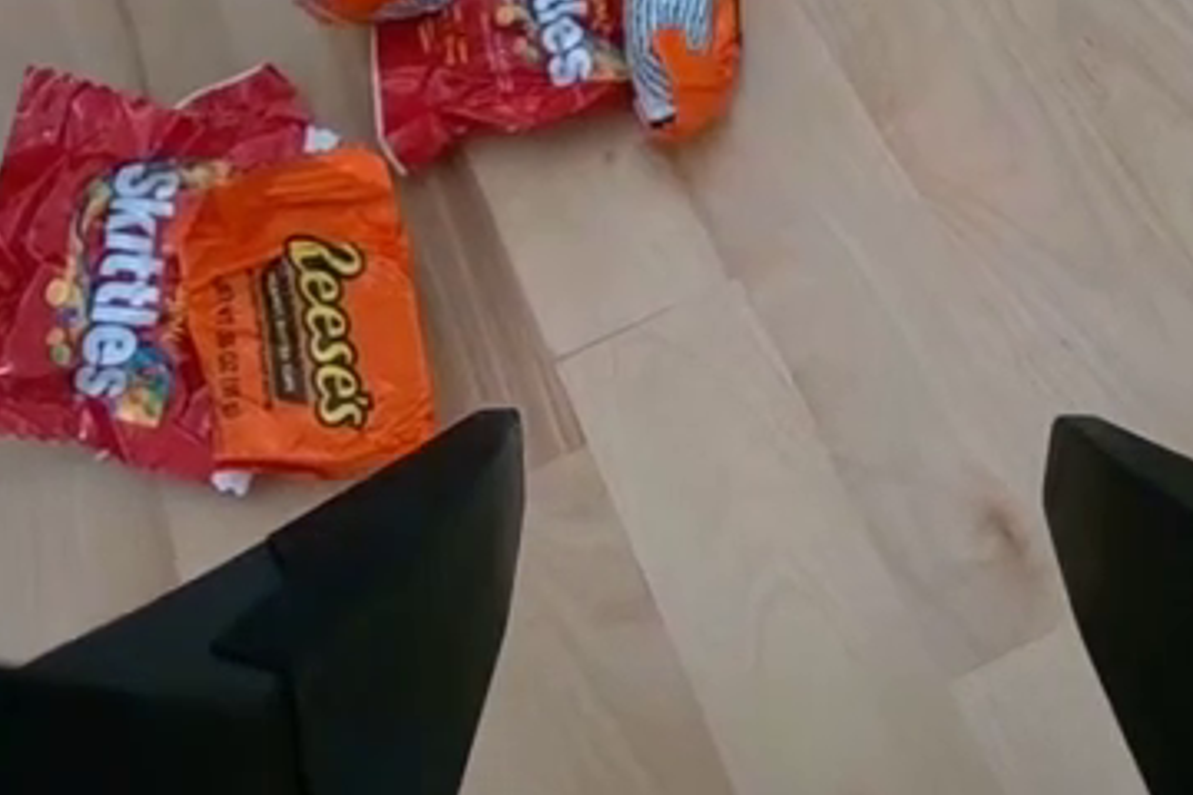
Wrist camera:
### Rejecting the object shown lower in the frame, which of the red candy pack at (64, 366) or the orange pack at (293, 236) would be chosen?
The orange pack

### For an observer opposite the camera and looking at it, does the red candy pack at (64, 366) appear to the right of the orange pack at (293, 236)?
Yes

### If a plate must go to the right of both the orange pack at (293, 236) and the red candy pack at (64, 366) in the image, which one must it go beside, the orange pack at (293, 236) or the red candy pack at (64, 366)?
The orange pack

